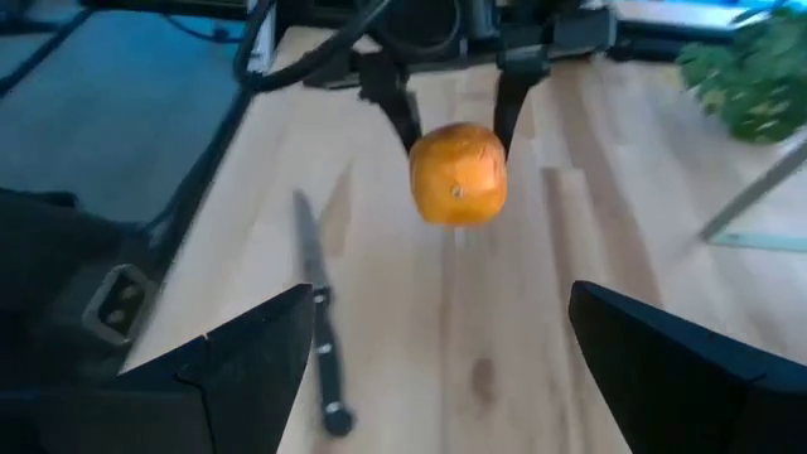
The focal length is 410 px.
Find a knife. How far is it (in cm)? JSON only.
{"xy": [337, 415], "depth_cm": 26.0}
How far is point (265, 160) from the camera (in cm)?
40.2
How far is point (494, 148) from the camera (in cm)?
22.2
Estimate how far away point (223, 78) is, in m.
0.476
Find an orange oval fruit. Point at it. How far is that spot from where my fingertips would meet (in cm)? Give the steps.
Where the fingertips would meet: at (451, 297), depth: about 10.9 cm
Orange oval fruit: at (458, 165), depth: about 20.9 cm
Forward = object depth - fingertip depth = 20.9 - 10.9 = 10.0 cm
Right of the fingertips: about 1.3 cm
Down from the fingertips: about -5.0 cm
Straight-line distance = sqrt(forward^2 + right^2 + down^2) = sqrt(10.0^2 + 1.3^2 + (-5.0)^2) = 11.3 cm
